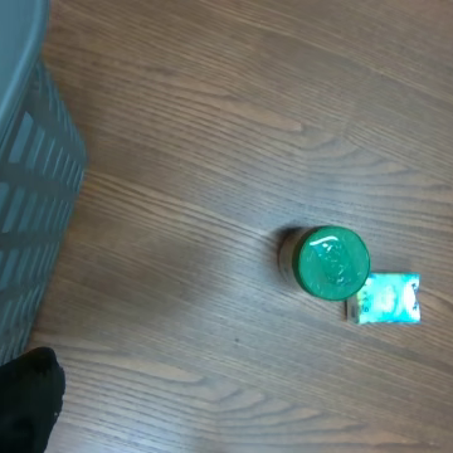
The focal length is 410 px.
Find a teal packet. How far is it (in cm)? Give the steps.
Position in the image: (384, 302)
Opposite edges: (383, 273), (383, 321)
Size in pixels = 321 - 273 = 48 px
Actual size ≈ 4.8 cm
Depth = focal length * actual size / size in pixels = 410 * 4.8 / 48 = 41.0 cm
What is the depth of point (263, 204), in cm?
43.1
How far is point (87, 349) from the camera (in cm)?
39.9
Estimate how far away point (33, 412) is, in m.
0.085
